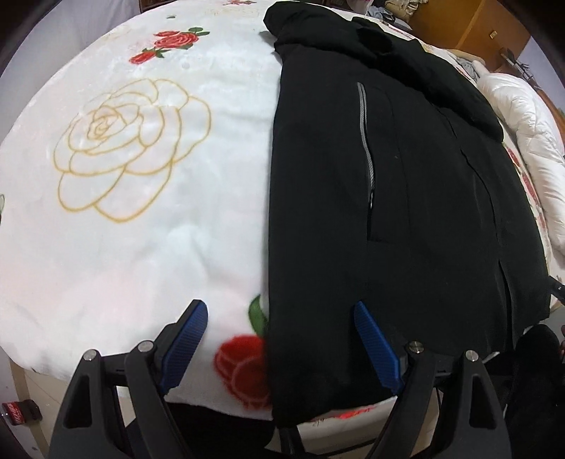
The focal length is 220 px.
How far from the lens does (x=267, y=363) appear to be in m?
0.115

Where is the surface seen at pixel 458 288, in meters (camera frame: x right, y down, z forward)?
(0.143, 0.037, 0.126)

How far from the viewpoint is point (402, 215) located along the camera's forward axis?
136mm

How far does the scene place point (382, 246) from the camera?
0.423 ft

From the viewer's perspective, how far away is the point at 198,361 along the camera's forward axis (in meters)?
0.110

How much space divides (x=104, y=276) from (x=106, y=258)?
0.013 m

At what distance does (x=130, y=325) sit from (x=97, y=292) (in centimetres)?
3.4

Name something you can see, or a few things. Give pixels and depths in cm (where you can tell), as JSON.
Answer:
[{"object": "wooden cabinet", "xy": [473, 25]}, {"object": "large black jacket", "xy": [405, 197], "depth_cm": 14.1}, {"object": "grey pocket zip", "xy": [364, 141], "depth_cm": 15.3}]

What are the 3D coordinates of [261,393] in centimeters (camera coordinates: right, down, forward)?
(-1.1, 9.1, 10.7)

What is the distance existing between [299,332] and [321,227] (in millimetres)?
62

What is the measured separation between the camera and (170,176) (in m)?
0.149

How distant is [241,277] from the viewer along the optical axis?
0.448ft

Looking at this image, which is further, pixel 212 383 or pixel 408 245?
pixel 408 245

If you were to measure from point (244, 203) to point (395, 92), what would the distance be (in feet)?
0.758

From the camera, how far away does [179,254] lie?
0.437 feet

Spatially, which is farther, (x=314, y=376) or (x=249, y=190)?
(x=249, y=190)

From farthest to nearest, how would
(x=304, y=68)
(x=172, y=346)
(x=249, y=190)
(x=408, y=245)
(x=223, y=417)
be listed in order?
(x=304, y=68) → (x=249, y=190) → (x=408, y=245) → (x=223, y=417) → (x=172, y=346)

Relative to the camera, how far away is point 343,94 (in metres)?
0.168
